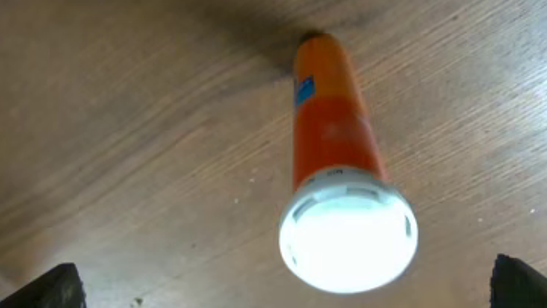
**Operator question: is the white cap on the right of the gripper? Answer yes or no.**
Yes.

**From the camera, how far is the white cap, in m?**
0.119 m.

